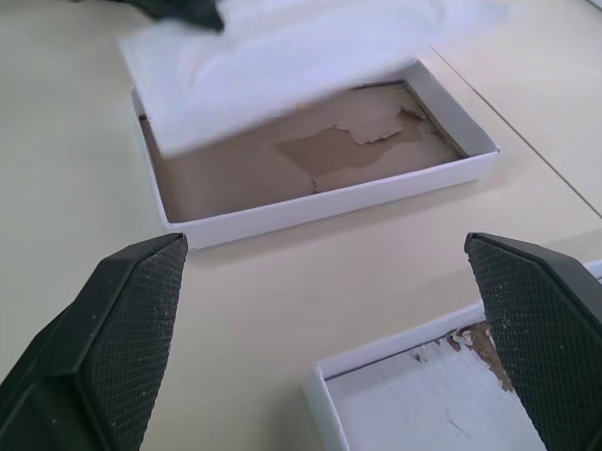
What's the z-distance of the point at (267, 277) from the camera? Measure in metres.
0.182
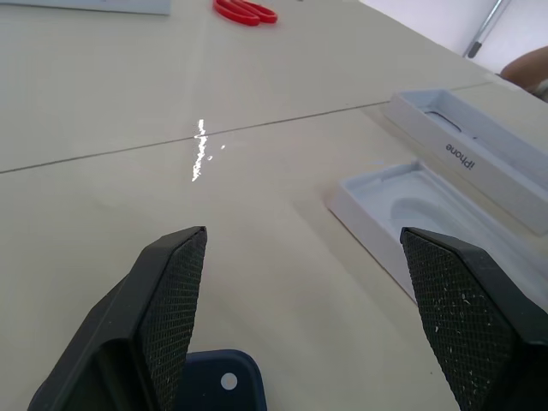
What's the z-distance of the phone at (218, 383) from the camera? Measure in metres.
0.123
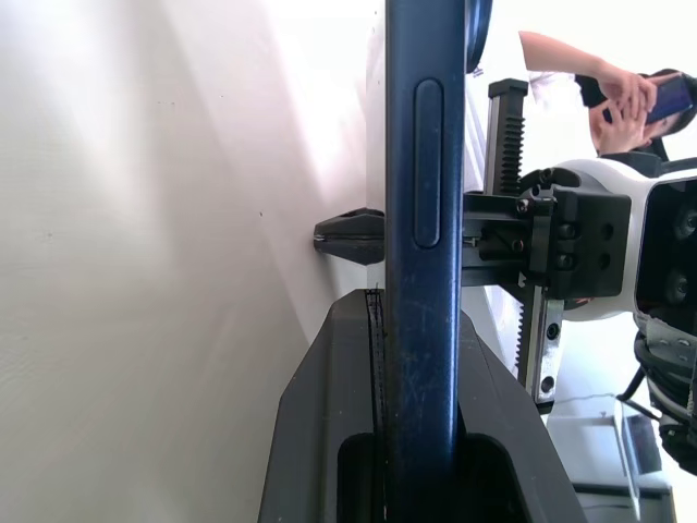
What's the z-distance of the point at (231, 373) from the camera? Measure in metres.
0.092
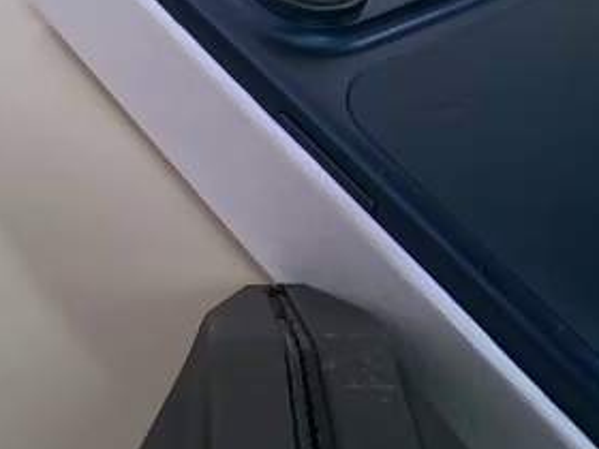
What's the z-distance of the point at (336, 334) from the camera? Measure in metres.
0.078
